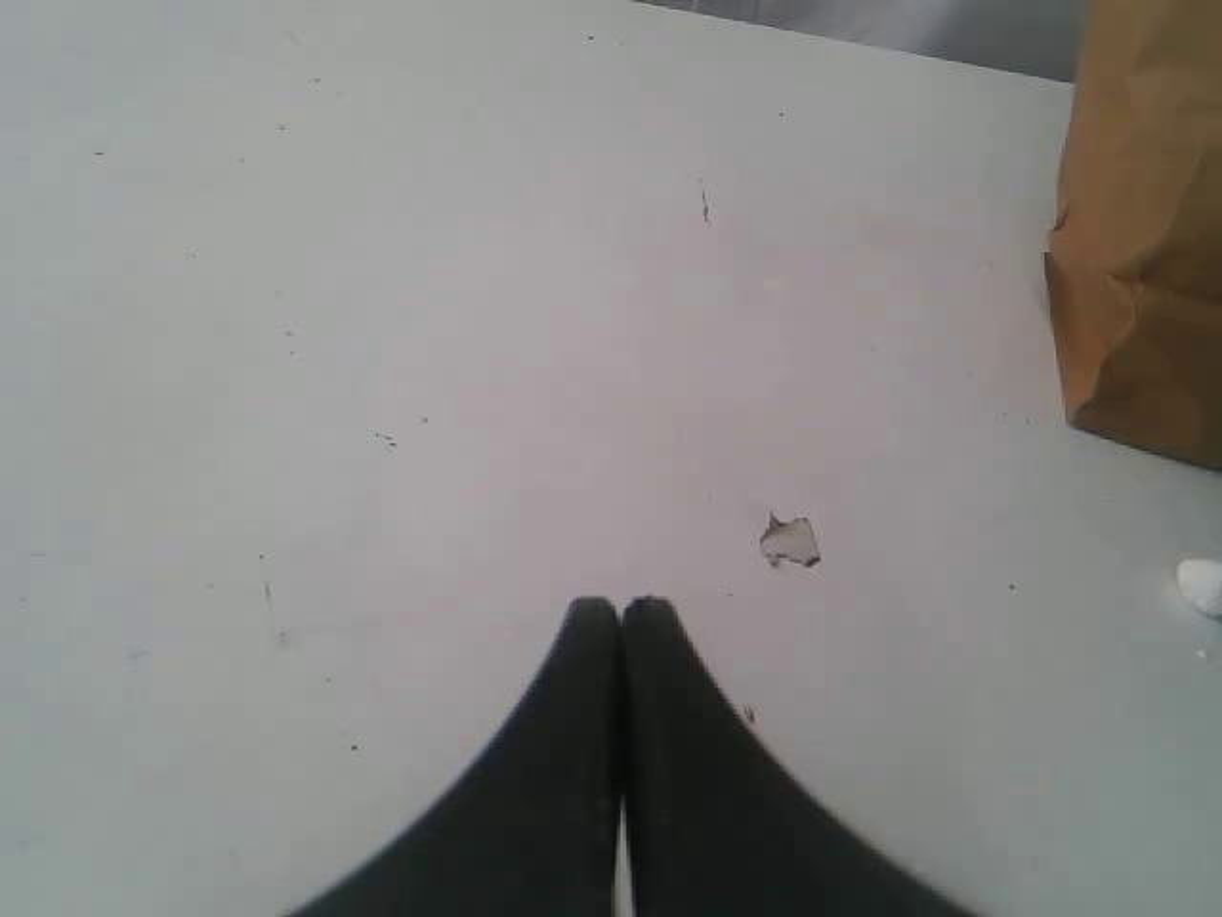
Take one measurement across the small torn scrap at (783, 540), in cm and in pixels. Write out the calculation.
Physical size ~ 1.9 cm
Opposite edges: (760, 540), (814, 540)
Size in pixels = 814 - 760 = 54 px
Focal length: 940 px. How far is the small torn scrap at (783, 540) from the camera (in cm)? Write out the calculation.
Distance from the camera = focal length * physical size / size in pixels = 940 * 1.9 / 54 = 33.1 cm
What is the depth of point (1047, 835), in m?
0.257
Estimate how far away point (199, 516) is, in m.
0.285
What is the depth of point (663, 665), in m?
0.096
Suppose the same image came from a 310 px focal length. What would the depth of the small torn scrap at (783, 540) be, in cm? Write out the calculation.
Distance from the camera = focal length * physical size / size in pixels = 310 * 1.9 / 54 = 10.9 cm
